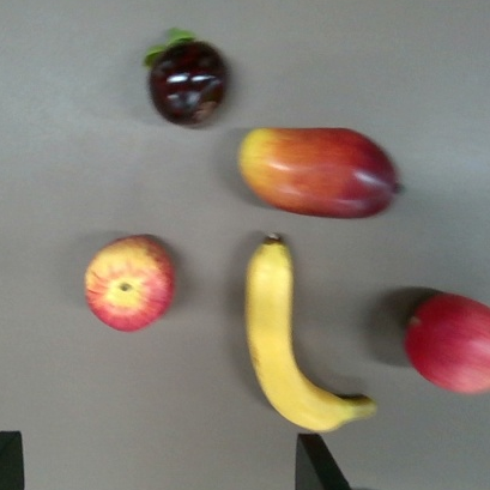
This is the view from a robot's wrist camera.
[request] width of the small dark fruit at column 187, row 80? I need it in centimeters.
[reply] roughly 5.8 cm
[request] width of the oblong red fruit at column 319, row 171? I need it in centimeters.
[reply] roughly 6.4 cm
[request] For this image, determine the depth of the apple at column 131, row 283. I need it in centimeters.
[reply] roughly 35.5 cm
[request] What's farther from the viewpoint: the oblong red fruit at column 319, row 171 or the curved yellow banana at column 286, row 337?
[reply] the curved yellow banana
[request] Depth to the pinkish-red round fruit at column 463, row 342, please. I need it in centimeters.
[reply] roughly 34.7 cm
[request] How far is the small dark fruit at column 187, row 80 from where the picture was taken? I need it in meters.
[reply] roughly 0.328 m
